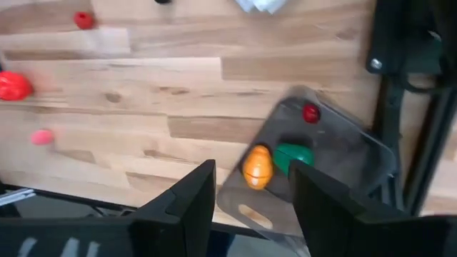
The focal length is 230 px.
The distance from the gripper fingertips to the red berry @ (83, 18) is what, in millimeters? 374 mm
